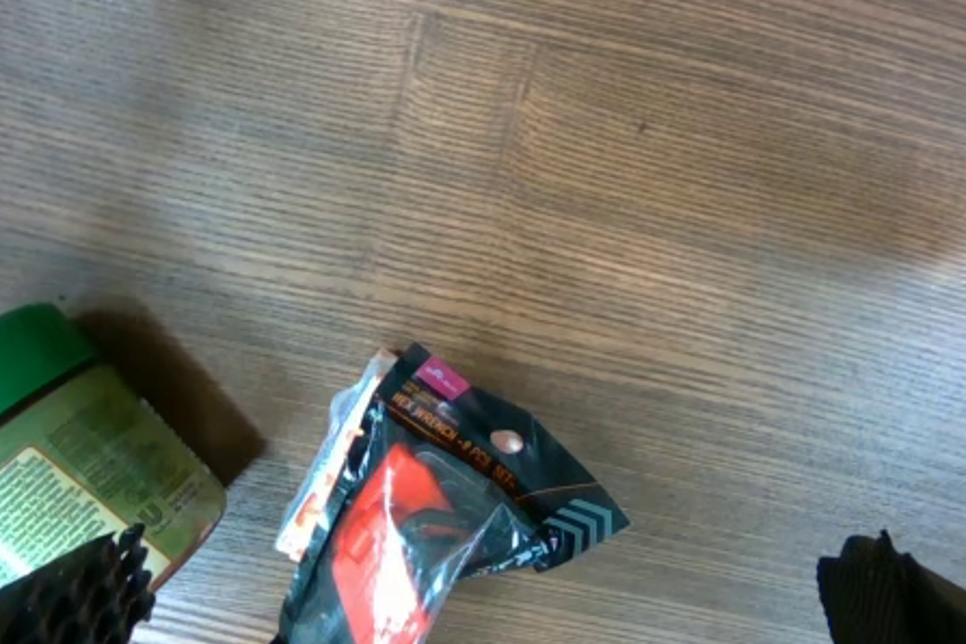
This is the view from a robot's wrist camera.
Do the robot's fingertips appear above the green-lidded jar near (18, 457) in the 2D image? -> no
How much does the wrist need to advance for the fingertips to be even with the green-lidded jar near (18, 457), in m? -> 0.074 metres
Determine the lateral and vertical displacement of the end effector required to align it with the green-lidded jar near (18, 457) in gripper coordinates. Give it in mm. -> left by 118 millimetres; down by 35 millimetres
